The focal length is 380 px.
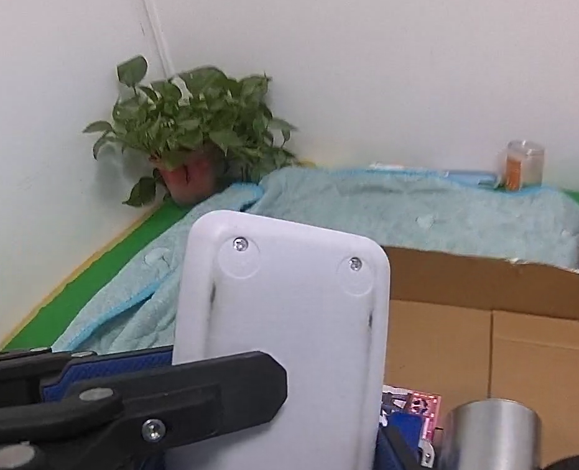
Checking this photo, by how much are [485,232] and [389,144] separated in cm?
38.5

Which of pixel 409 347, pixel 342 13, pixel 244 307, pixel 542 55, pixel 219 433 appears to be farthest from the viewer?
pixel 342 13

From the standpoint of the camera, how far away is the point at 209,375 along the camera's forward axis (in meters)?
0.079

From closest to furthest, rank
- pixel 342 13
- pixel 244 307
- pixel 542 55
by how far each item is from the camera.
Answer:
pixel 244 307
pixel 542 55
pixel 342 13

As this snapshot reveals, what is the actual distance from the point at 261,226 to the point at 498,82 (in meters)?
0.867

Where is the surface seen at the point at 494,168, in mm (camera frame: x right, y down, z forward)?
(487, -183, 834)

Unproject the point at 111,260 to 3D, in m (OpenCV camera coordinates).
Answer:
(-0.416, 0.044, 0.843)

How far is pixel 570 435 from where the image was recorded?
0.259 metres

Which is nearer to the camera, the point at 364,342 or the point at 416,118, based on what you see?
the point at 364,342

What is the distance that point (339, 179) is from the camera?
885mm

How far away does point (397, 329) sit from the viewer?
438 millimetres

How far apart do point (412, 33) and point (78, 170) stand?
0.833 m

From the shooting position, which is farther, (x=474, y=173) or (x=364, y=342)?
(x=474, y=173)

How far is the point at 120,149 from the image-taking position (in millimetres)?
946

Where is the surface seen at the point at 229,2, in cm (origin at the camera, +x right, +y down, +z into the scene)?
(-14.4, -62.5, 88.0)

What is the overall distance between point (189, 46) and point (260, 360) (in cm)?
110.0

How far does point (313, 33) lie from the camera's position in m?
0.858

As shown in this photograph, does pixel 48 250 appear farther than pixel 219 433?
Yes

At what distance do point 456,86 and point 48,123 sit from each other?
3.000 feet

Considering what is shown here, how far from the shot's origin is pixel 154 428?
0.216ft

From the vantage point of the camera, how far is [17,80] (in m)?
0.649

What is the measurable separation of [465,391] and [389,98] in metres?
0.723

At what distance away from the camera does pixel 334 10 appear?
2.655 ft
